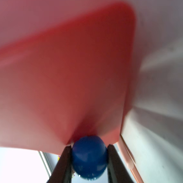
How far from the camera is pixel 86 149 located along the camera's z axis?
79 mm

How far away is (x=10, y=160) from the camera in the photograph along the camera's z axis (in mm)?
633

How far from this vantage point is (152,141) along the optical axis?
0.081m

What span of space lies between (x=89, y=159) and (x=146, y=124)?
0.151 feet

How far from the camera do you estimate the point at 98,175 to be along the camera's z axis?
0.241 feet

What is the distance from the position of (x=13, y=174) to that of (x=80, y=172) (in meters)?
0.831

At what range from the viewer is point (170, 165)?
2.75 inches

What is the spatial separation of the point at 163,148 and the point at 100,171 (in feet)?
0.141

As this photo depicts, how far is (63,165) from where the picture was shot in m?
0.071

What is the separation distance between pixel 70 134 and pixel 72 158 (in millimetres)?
17

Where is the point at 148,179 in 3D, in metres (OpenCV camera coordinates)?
(0.067, 0.096, 0.129)

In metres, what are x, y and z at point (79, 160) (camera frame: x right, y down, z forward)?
(-0.008, 0.045, 0.076)

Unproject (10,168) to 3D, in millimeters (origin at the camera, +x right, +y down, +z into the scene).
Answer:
(-480, 425, 633)

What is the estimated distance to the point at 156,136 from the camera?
71 mm

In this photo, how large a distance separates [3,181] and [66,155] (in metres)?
0.872

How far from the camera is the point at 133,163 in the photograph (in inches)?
6.58

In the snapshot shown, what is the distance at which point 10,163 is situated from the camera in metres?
0.633
